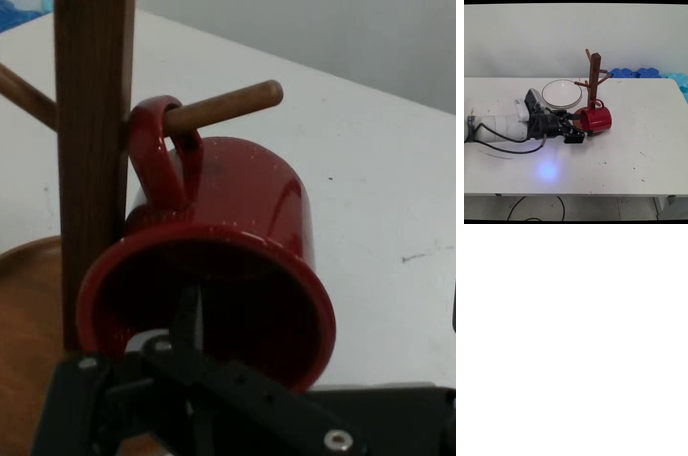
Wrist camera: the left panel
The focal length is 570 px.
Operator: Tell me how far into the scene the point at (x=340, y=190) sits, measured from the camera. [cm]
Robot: 47.3cm.
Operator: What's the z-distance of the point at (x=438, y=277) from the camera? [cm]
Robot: 40.7cm.
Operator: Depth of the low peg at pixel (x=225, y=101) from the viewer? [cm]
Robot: 20.7cm.
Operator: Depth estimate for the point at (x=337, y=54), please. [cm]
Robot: 100.9cm.
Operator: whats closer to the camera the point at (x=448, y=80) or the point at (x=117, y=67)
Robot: The point at (x=117, y=67).
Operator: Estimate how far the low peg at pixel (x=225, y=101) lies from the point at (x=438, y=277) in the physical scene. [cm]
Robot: 26.2cm.
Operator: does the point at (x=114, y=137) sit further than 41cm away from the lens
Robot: No.
